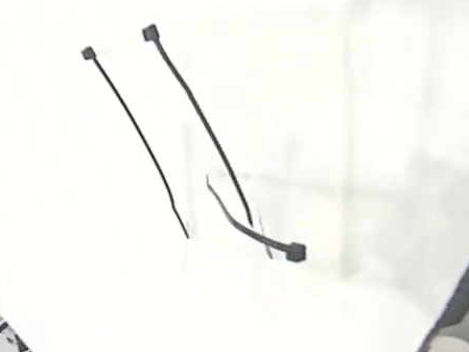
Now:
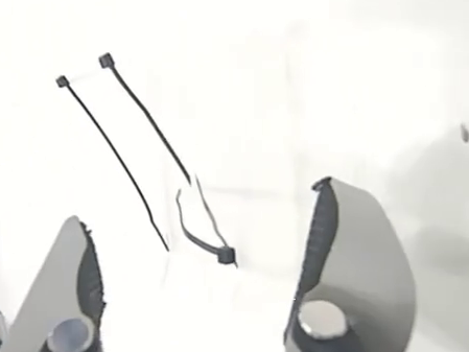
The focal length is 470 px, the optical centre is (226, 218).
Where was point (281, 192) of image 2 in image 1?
[332, 183]
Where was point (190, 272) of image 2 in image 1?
[215, 259]
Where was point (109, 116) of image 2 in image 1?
[127, 94]
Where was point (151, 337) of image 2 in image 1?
[162, 323]
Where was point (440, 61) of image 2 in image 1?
out of view
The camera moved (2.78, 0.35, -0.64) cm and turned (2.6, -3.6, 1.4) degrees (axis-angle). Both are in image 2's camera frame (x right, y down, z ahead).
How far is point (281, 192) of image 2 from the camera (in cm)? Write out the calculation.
Same point in image 1: (332, 183)
Lens distortion: small
With the camera's turn undone = (332, 183) rotated by (-2.6, 3.6, -1.4) degrees = (363, 201)
Shift in x = 363 − 281 = 82 px
Pixels from centre = 363 − 226 = 137 px
Depth = (focal length × move right − pixels from centre × move ahead) ÷ shift = (470 × 2.78 − 137 × (-0.64)) ÷ 82 = (1306.6 − (-87.68)) ÷ 82 = 1394.28 ÷ 82 = 17.0 cm
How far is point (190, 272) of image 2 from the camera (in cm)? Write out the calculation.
Same point in image 1: (215, 259)
Lens distortion: small
With the camera's turn undone = (215, 259) rotated by (-2.6, 3.6, -1.4) degrees = (246, 281)
Shift in x = 246 − 190 = 56 px
Pixels from centre = 246 − 226 = 20 px
Depth = (focal length × move right − pixels from centre × move ahead) ÷ shift = (470 × 2.78 − 20 × (-0.64)) ÷ 56 = (1306.6 − (-12.8)) ÷ 56 = 1319.4 ÷ 56 = 23.6 cm
